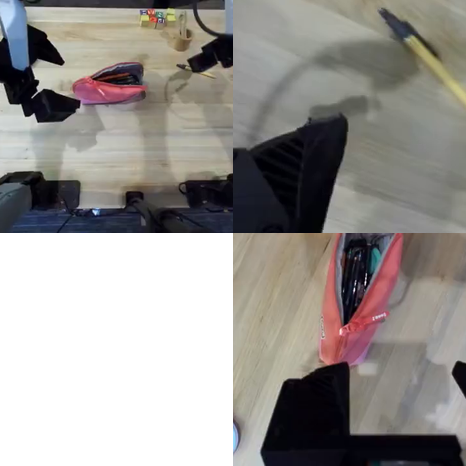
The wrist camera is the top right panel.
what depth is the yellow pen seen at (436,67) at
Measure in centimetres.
Around 32.2 cm.
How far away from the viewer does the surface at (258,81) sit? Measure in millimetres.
Around 326 mm.
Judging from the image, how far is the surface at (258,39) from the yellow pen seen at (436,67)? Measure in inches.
Around 5.9 in.
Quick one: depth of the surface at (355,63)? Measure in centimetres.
Around 32.7 cm.
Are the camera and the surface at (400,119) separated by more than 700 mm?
No.
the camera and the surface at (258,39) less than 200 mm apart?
No.
